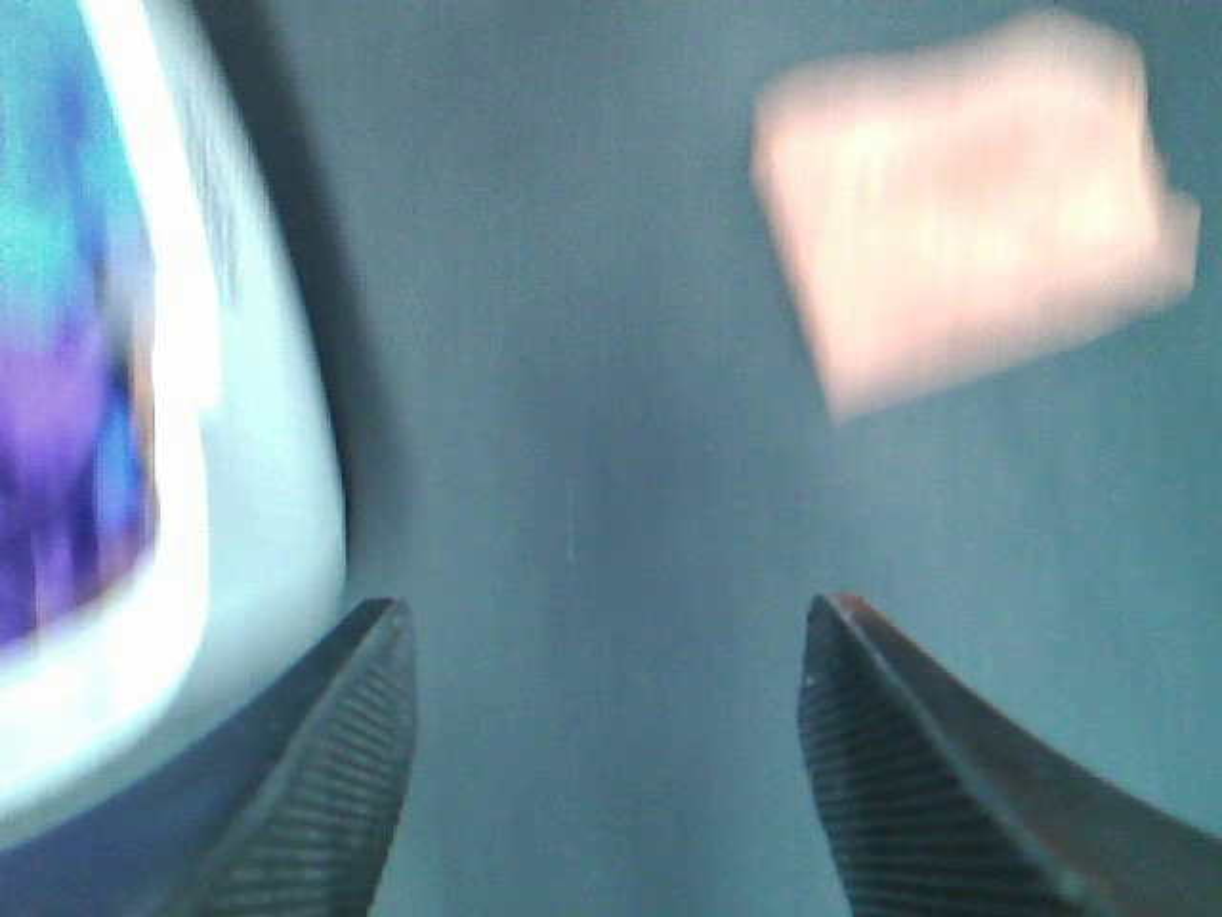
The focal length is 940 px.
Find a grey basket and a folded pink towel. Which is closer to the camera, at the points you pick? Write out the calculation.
Grey basket: pixel (249, 478), depth ≈ 31.0 cm
Folded pink towel: pixel (965, 201), depth ≈ 45.8 cm
Compare the depths: 31.0 < 45.8
Closer: grey basket
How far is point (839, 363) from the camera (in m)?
0.446
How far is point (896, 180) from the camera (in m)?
0.459
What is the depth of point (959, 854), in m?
0.076
